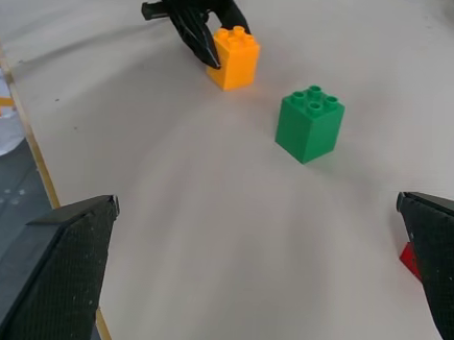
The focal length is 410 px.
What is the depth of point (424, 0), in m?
0.567
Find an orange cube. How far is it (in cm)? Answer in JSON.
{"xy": [233, 55], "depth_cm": 33.6}
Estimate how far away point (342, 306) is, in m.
0.210
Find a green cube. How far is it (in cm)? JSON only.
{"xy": [311, 123], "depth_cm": 27.1}
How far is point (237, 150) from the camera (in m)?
0.297
